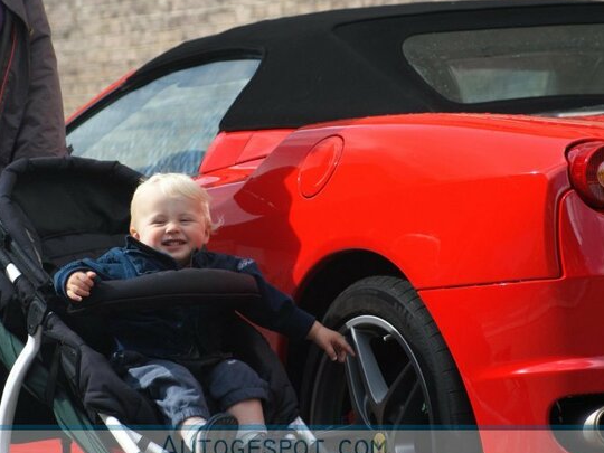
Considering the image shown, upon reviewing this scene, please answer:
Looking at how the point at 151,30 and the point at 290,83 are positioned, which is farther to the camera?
the point at 151,30

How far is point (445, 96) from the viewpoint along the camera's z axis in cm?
846

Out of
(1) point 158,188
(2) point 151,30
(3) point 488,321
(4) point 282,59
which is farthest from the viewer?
(2) point 151,30

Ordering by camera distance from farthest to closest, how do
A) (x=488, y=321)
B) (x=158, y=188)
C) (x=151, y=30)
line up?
(x=151, y=30) > (x=158, y=188) > (x=488, y=321)

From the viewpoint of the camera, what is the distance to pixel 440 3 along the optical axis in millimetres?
9869

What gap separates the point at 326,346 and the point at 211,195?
1.34m

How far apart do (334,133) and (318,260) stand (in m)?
0.42

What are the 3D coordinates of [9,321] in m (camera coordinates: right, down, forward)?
(-0.83, 0.27, 7.92)

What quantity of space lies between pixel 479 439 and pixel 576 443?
37 centimetres

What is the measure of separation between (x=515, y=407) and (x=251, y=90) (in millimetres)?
2982

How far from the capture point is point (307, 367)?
8015 millimetres

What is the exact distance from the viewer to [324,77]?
8.99 metres

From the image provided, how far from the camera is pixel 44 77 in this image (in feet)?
31.5

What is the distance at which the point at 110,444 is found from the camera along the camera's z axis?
7.32 metres

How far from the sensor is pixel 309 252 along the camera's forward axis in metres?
7.79

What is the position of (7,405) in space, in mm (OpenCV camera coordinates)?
(-783, 476, 7408)

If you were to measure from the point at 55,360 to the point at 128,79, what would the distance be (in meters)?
3.40

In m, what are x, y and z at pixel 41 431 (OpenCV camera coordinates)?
(-0.81, 0.63, 8.64)

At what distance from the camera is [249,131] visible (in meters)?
9.05

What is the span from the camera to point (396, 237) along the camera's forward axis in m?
7.11

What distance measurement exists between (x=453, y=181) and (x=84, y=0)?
30947 millimetres

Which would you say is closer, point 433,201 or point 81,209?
point 433,201
